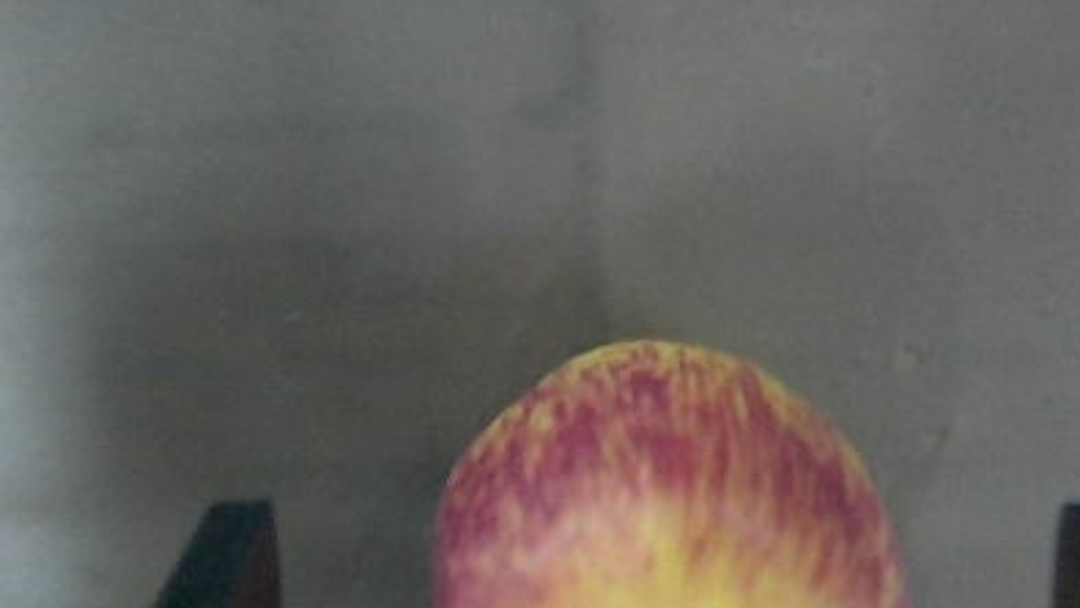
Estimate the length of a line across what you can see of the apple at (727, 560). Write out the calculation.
Actual size ≈ 5.7 cm
Endpoints: (437, 560), (897, 560)
Apparent size = 897 - 437 = 460 px
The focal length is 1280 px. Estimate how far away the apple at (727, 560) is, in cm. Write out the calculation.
Distance from the camera = focal length × actual size / apparent size = 1280 × 5.7 / 460 = 15.9 cm
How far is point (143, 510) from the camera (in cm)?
20.6
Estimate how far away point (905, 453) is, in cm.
20.3
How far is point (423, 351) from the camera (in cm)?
20.1
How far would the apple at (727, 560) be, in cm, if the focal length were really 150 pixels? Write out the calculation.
Distance from the camera = focal length × actual size / apparent size = 150 × 5.7 / 460 = 1.9 cm
